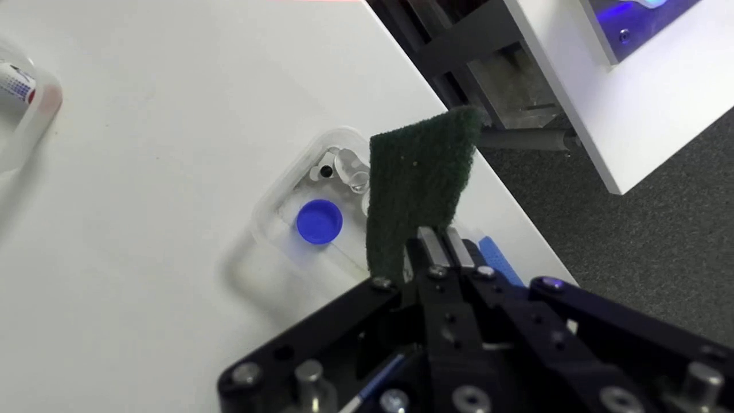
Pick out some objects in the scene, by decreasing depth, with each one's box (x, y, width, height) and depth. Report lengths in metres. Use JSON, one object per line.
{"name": "clear plastic container", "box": [251, 127, 118, 160], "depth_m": 0.377}
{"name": "blue plastic object", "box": [296, 199, 47, 46], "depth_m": 0.360}
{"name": "clear plastic container", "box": [0, 37, 63, 136], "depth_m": 0.312}
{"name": "white marker", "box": [0, 60, 36, 44], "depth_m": 0.298}

